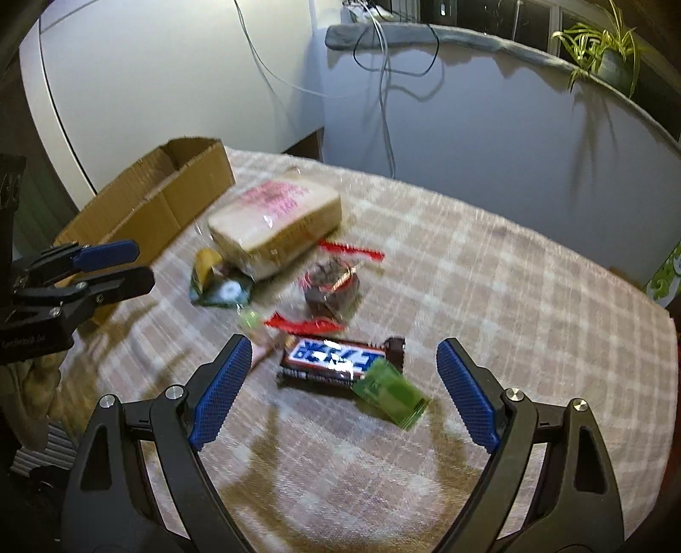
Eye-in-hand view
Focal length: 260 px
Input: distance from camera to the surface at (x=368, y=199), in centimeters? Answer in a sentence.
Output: The camera is separated from the surface at (x=368, y=199) by 26.0 centimeters.
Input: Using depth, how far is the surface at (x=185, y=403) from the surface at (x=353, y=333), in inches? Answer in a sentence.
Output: Measured point to point, the surface at (x=185, y=403) and the surface at (x=353, y=333) are 4.8 inches apart.
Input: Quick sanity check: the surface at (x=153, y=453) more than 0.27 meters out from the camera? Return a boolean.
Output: false
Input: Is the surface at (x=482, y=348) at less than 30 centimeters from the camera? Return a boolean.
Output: true
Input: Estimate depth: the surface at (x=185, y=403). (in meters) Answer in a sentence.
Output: The depth of the surface at (x=185, y=403) is 0.064 meters.
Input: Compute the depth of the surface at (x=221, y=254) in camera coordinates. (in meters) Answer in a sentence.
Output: The surface at (x=221, y=254) lies at roughly 0.201 meters from the camera.
